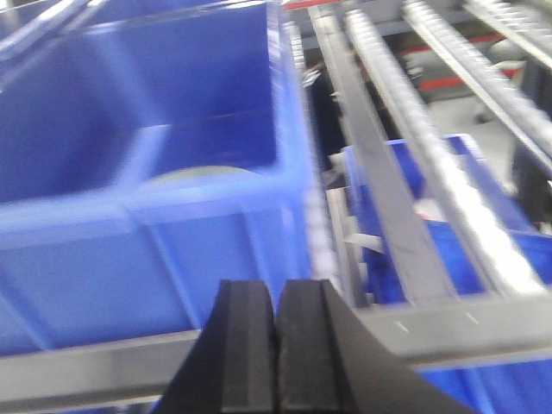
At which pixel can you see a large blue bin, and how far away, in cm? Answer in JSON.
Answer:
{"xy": [128, 233], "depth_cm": 28.3}

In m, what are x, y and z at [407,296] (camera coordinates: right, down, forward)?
(0.116, 0.091, 0.377)

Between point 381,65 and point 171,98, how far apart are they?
37.2 cm

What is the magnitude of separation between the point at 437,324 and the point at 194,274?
20.7 cm

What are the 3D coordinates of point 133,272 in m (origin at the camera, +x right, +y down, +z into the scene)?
(-0.103, 0.058, 0.310)

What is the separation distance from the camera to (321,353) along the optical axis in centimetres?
8.7

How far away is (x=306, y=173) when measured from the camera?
0.881 feet

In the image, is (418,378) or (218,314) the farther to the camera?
(218,314)

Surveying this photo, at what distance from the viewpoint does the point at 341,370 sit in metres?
0.078

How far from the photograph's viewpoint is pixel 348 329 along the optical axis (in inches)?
3.57

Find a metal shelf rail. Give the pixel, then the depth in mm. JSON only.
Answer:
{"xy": [78, 366], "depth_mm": 381}

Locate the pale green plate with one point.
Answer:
[202, 174]

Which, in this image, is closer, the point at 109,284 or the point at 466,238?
the point at 109,284

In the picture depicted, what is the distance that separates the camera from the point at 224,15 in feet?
2.059

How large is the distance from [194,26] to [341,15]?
53.8 cm

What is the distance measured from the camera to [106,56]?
661mm

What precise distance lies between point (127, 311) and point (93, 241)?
3.30 inches

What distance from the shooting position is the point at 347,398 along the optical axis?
0.071m

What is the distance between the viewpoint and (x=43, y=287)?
0.320 meters

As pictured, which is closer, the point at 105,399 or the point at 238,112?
the point at 105,399
